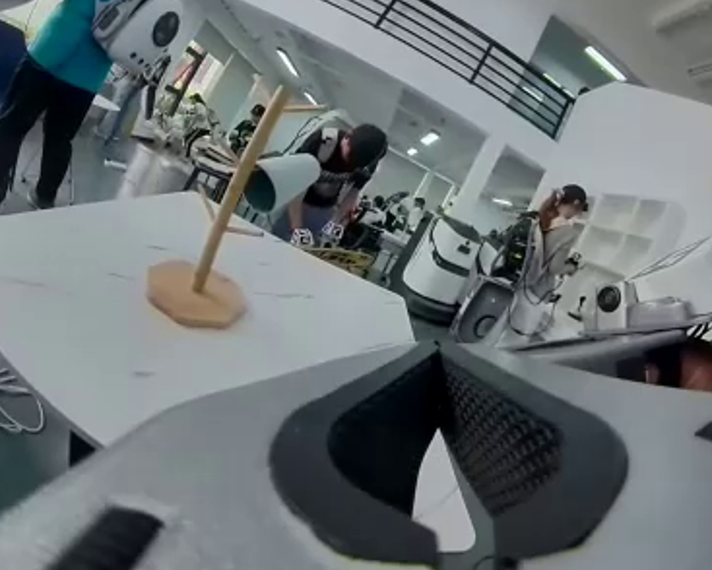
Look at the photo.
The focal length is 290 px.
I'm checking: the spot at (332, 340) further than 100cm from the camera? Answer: Nope
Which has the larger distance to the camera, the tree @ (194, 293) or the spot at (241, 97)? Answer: spot at (241, 97)
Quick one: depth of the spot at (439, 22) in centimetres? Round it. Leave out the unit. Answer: 263
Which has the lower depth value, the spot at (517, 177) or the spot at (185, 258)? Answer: spot at (185, 258)
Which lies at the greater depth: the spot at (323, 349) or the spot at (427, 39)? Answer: spot at (427, 39)
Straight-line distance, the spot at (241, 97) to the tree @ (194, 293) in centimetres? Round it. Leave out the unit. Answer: 598
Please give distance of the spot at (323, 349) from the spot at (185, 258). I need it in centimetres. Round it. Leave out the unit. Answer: 30
